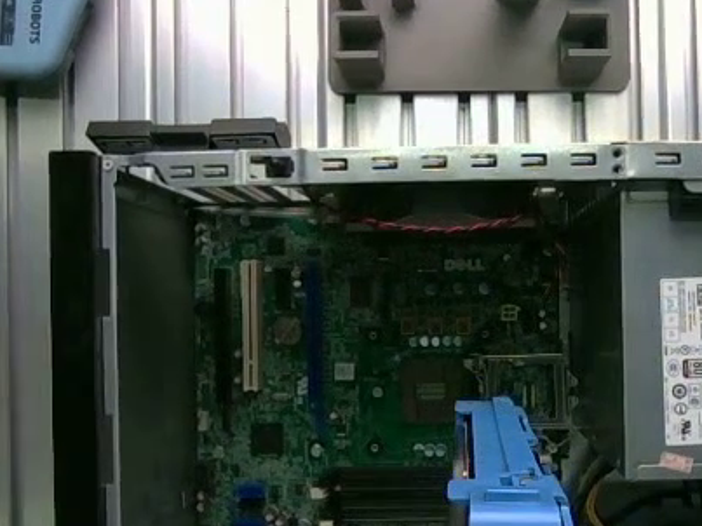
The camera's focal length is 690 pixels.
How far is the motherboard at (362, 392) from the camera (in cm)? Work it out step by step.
Real size ≈ 24.6 cm
Edge pixels: (197, 392), (570, 392)
Size in the image = 570 − 197 = 373 px
Distance from the camera = focal length × real size ÷ size in the image = 690 × 24.6 ÷ 373 = 45.5 cm
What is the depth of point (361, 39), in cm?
45.0
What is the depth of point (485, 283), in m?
0.452
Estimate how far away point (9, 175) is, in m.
0.478
